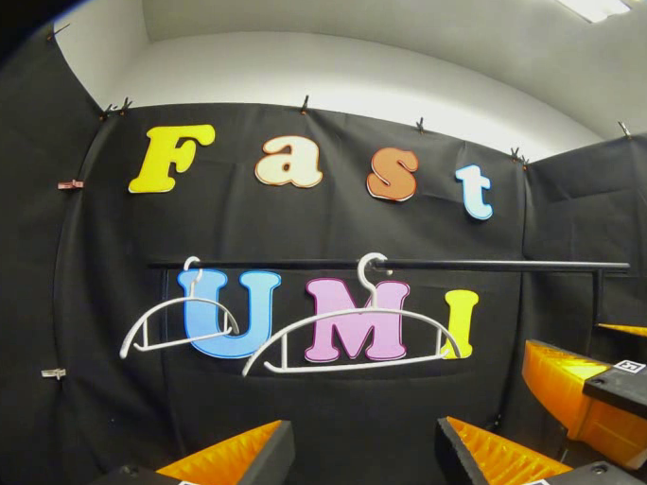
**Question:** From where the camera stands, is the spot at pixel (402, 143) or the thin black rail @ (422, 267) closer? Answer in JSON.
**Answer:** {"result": "thin black rail @ (422, 267)"}

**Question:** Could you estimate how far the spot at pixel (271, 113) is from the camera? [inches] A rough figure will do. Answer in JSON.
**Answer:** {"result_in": 42}

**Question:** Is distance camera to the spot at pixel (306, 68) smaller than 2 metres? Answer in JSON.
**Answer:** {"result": true}

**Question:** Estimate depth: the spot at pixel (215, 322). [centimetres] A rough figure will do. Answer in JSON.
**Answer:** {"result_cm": 83}

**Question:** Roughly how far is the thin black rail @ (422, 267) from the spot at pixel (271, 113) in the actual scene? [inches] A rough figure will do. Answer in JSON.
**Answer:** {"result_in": 38}

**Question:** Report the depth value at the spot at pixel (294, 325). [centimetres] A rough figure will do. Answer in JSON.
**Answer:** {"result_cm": 39}

